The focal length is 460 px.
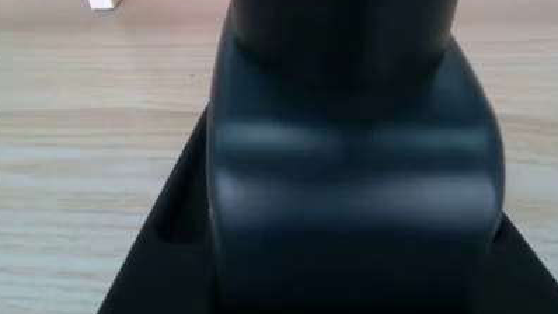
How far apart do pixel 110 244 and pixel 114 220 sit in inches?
0.44

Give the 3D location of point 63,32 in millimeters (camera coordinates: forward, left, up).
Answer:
(295, 143, 82)

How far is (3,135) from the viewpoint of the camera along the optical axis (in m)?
0.221

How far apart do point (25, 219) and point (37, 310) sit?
0.142 ft

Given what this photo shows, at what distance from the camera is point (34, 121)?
0.227 metres

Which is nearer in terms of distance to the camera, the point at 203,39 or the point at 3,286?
the point at 3,286

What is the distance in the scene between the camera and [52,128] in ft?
0.726

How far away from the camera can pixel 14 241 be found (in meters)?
0.173

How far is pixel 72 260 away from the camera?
0.165m

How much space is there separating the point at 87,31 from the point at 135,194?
162mm

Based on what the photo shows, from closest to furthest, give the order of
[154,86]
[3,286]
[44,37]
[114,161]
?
1. [3,286]
2. [114,161]
3. [154,86]
4. [44,37]

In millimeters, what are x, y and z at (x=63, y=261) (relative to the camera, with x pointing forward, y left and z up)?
(165, 77, -37)

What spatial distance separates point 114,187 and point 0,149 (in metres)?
0.069

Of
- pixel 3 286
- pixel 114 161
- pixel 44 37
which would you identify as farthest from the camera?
pixel 44 37

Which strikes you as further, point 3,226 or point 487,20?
point 487,20

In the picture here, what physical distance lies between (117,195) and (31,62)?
0.139 m

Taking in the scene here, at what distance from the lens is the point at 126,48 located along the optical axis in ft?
0.895

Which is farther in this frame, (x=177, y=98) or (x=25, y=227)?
(x=177, y=98)

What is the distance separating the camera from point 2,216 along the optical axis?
18.2cm

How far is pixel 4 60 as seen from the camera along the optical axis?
273 mm

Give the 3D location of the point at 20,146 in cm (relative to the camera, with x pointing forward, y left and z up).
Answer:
(21.3, 12.2, 0.5)

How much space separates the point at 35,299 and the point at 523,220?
0.169 m

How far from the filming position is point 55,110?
233 mm
